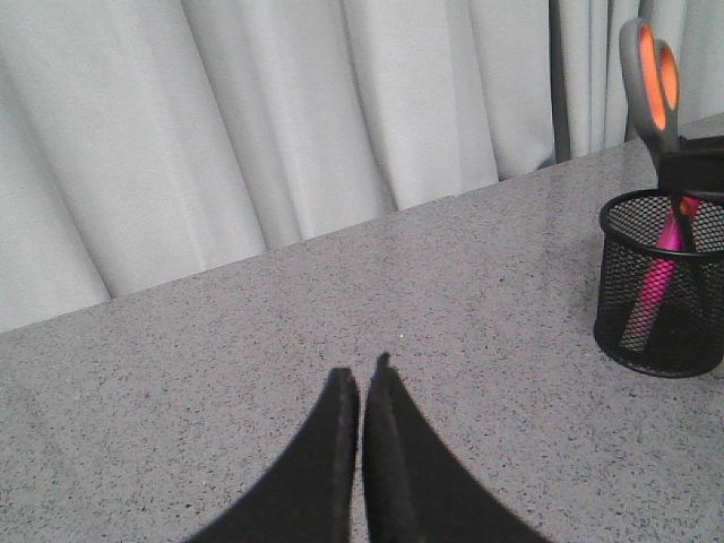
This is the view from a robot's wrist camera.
Input: Compute the depth of pixel (215,42) in camera coordinates. Report lengths in mm.
Output: 506
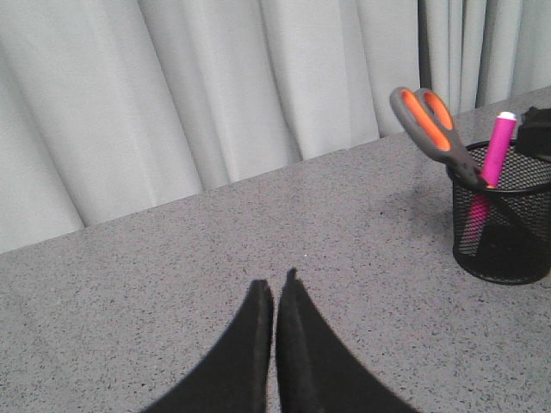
Input: Compute the depth of pixel (538,15) in camera coordinates. Report lengths in mm.
Output: 701
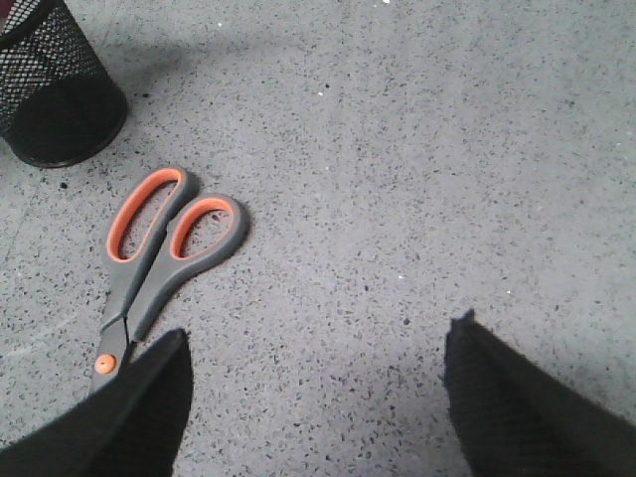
Input: Compute the depth of pixel (419,211) in camera coordinates. Report lengths in mm.
Output: 277
